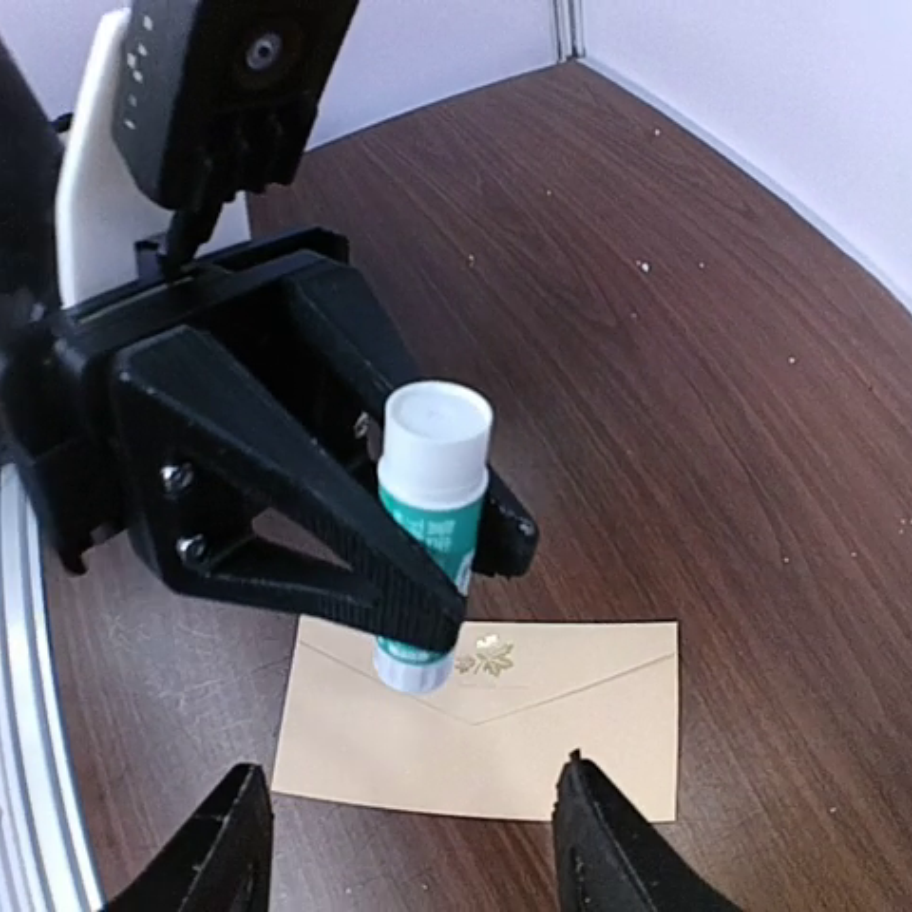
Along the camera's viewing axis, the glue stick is 10.4 centimetres out.
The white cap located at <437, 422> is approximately 1.7 centimetres in width.
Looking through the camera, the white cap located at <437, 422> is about 10.5 centimetres away.
